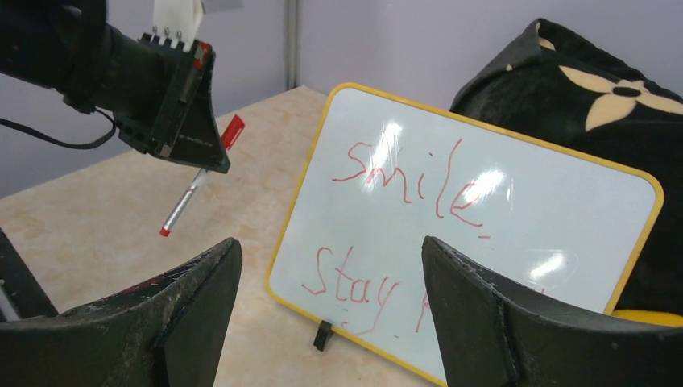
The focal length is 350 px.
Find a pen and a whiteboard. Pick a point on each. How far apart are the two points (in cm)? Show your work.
Pen: at (235, 126), depth ≈ 35.0 cm
Whiteboard: at (416, 173), depth ≈ 38.3 cm
Gap in the image plane ≈ 19.4 cm
Depth gap = 38.3 - 35.0 = 3.3 cm
Distance = sqrt(gap in the image plane^2 + depth gap^2) = sqrt(19.4^2 + 3.3^2) = 19.7 cm
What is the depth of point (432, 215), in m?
0.378
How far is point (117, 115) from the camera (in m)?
0.281
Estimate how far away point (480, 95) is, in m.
0.563
